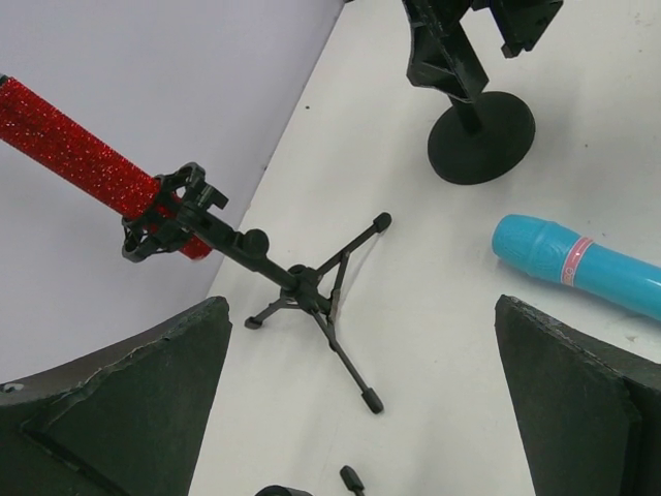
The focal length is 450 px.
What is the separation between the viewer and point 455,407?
0.339m

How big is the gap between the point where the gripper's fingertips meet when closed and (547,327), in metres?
0.060

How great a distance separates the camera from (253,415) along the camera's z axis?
0.450 metres

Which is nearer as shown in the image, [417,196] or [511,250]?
[511,250]

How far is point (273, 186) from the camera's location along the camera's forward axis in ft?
2.007

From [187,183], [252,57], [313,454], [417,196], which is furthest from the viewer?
[252,57]

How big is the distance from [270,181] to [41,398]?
1.854 ft

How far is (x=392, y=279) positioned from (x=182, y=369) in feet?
1.091

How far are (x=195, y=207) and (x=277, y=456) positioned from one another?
0.243 metres

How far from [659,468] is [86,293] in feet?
1.769

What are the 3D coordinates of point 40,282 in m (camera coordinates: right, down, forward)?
(-0.290, 0.035, 0.472)

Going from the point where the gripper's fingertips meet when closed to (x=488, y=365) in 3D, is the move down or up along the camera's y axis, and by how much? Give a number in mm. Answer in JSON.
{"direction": "down", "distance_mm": 72}

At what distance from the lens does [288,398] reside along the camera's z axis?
1.430ft

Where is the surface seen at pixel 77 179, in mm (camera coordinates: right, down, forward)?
(-183, -50, 340)

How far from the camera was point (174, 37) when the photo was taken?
55.4 cm

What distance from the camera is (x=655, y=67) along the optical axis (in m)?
0.372

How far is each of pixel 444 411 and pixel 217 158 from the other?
0.431 metres

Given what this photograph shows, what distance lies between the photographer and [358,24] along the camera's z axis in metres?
0.687

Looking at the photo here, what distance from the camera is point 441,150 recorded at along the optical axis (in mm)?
450

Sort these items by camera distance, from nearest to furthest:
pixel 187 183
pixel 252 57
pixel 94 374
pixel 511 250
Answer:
pixel 94 374 → pixel 511 250 → pixel 187 183 → pixel 252 57

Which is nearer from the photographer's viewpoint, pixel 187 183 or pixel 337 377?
pixel 187 183

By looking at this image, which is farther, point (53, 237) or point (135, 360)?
point (53, 237)

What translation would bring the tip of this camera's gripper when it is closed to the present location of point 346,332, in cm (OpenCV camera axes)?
(0.5, 6.1, 28.4)

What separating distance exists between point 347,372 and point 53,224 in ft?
1.098

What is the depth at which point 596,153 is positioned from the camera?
368mm

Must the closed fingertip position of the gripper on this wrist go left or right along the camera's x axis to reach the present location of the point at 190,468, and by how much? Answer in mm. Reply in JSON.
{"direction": "left", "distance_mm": 48}

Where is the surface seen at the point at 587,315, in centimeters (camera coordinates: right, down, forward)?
(19.0, 5.0, 31.4)
